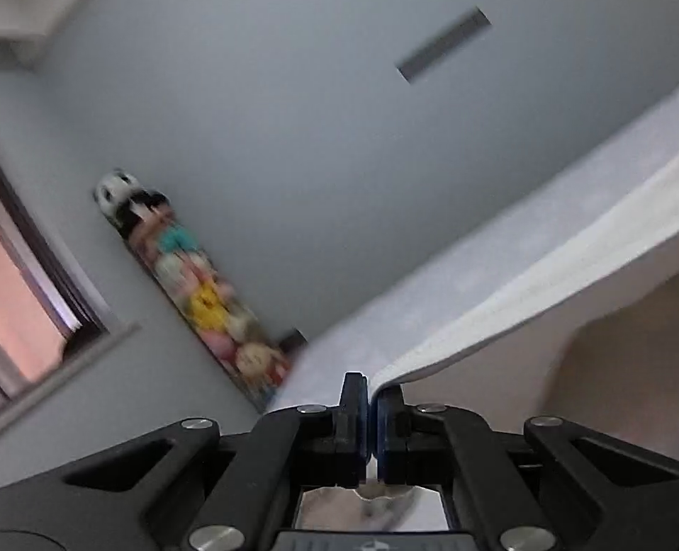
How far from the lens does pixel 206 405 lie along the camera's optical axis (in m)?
2.38

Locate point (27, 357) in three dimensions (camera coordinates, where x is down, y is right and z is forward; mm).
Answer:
(471, -1781, 2593)

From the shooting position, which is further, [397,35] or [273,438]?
[397,35]

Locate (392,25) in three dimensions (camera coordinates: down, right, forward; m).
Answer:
(-1.078, 0.215, 2.073)

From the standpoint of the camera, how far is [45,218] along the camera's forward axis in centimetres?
222.0

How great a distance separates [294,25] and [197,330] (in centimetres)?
155.2

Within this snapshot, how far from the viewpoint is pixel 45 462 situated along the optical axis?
1519mm

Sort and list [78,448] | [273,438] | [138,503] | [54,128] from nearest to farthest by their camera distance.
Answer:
1. [138,503]
2. [273,438]
3. [78,448]
4. [54,128]

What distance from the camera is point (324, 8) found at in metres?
2.11

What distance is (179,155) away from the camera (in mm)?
2499

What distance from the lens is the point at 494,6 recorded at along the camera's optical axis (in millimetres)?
1953

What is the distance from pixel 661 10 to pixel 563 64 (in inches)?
22.28

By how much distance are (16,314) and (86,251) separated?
0.69 m

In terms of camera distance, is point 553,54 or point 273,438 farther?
point 553,54

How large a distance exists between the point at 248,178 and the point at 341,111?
558mm

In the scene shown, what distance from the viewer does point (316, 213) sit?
95.28 inches

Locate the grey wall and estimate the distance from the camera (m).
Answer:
(300, 35), 2.173 m

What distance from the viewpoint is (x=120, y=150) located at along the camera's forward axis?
8.429ft
